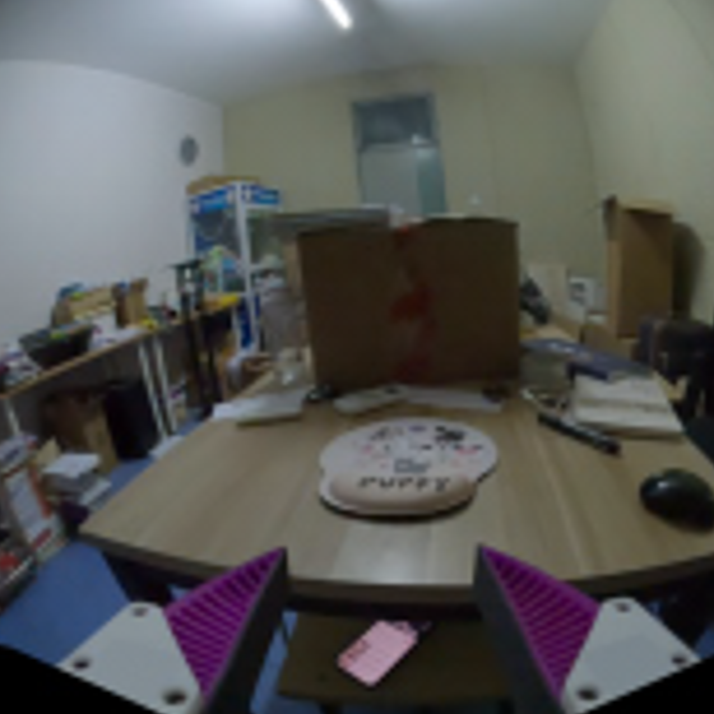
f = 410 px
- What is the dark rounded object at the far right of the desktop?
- A black computer mouse
- If I'm looking through this camera, how far away is the cardboard box located at (x=410, y=299)? Tell me briefly.
- Depth: 2.5 ft.
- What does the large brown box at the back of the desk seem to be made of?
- Cardboard
- Distance from camera: which is greater, the spot at pixel (x=475, y=419) or the spot at pixel (x=563, y=104)? Tell me briefly.
- The spot at pixel (x=563, y=104) is the more distant one.
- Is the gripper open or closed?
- The gripper is open.
- Length of the straight line joining the mouse located at (x=679, y=493) and the wooden table located at (x=317, y=507)? Tell me briefly.
- Around 1.3 ft, point to point.
